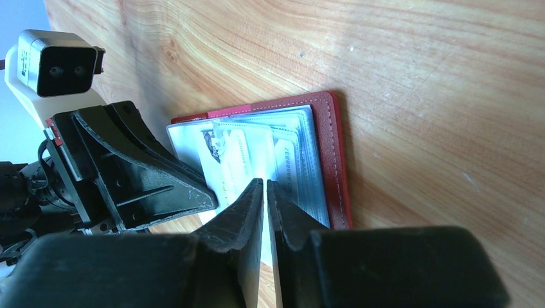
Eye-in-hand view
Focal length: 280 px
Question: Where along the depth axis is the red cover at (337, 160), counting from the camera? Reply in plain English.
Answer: The red cover at (337, 160) sits 12.5 cm from the camera.

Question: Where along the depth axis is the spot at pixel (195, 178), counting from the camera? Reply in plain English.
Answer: The spot at pixel (195, 178) sits 20.2 cm from the camera.

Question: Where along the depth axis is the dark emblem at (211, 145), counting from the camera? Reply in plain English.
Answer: The dark emblem at (211, 145) sits 18.2 cm from the camera.

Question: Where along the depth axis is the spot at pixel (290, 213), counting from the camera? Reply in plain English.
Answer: The spot at pixel (290, 213) sits 9.5 cm from the camera.

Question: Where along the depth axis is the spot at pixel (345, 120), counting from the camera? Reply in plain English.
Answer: The spot at pixel (345, 120) sits 12.2 cm from the camera.

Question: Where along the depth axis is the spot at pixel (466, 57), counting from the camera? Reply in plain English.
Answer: The spot at pixel (466, 57) sits 8.6 cm from the camera.

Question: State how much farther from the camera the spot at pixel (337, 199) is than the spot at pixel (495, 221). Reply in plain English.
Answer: The camera's distance to the spot at pixel (337, 199) is greater than its distance to the spot at pixel (495, 221) by 3.8 cm.

